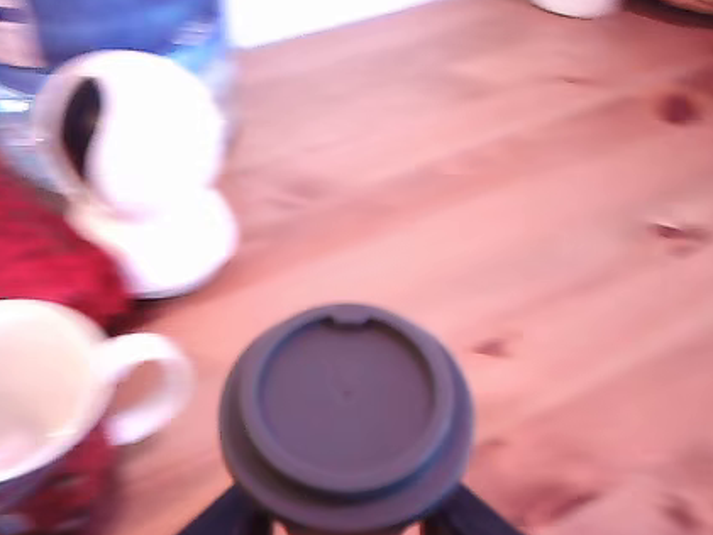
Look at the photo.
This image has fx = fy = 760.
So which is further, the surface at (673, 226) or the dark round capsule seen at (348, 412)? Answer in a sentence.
Of the surface at (673, 226) and the dark round capsule seen at (348, 412), the camera is farther from the surface at (673, 226).

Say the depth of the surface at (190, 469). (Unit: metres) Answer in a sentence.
The distance between the lens and the surface at (190, 469) is 0.320m.

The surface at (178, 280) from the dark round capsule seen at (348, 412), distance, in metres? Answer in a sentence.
The surface at (178, 280) and the dark round capsule seen at (348, 412) sit about 0.301m from each other.

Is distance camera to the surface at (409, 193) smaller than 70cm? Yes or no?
Yes.

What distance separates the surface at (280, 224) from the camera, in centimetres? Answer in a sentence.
Looking through the camera, the surface at (280, 224) is about 44.4cm away.

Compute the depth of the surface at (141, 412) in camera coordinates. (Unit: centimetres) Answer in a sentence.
The z-distance from the camera to the surface at (141, 412) is 31.3cm.

